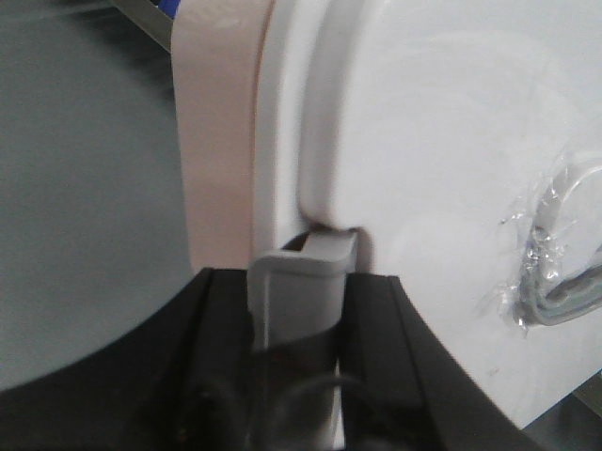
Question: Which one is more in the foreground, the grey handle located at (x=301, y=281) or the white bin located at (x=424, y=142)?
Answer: The grey handle located at (x=301, y=281) and the white bin located at (x=424, y=142) differ in depth, and the closer of them is the grey handle.

